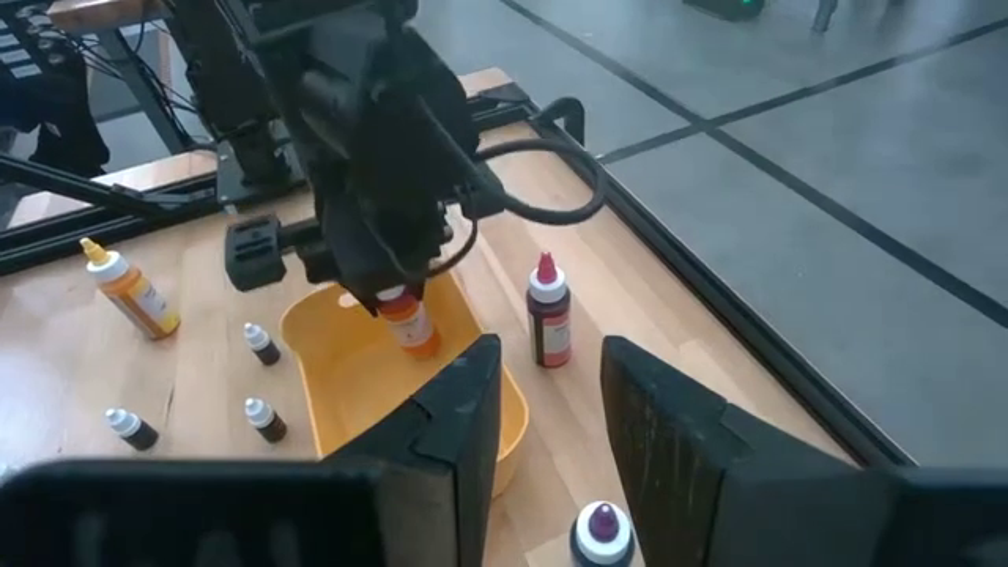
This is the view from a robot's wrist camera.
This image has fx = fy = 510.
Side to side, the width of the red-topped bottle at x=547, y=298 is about 3.2 cm.
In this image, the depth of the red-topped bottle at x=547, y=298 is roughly 38.9 cm.
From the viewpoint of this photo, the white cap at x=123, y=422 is 40.6 cm away.
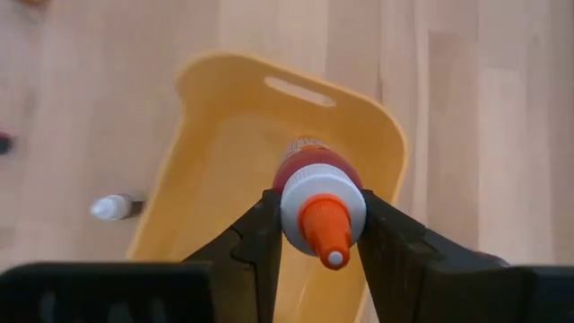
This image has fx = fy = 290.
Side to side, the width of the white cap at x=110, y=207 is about 1.7 cm.
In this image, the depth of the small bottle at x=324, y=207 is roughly 8.4 cm.
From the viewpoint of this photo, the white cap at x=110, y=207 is 19.2 cm away.
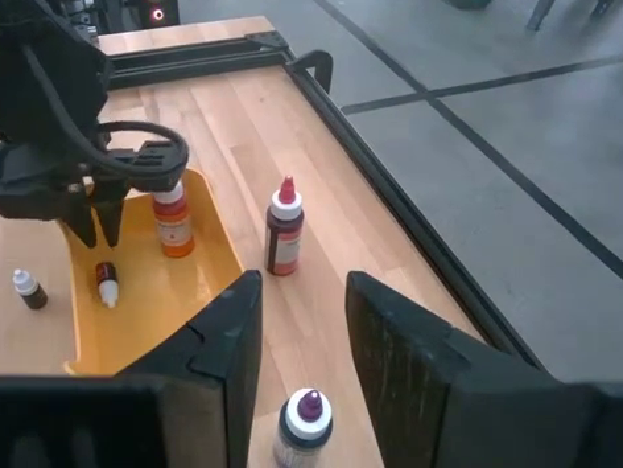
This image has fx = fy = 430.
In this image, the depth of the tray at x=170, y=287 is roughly 42.4 cm.
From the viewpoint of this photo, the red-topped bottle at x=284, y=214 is 38.1 cm away.
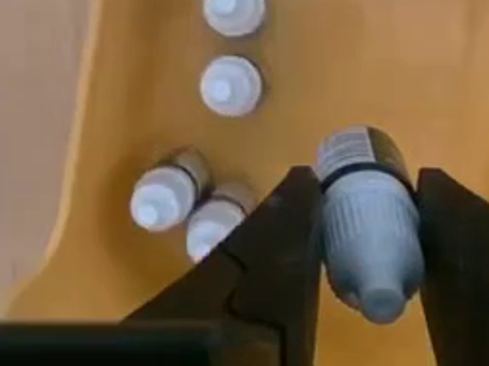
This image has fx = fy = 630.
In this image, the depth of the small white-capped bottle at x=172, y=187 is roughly 18.3 cm.
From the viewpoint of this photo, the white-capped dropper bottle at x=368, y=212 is 9.3 cm away.
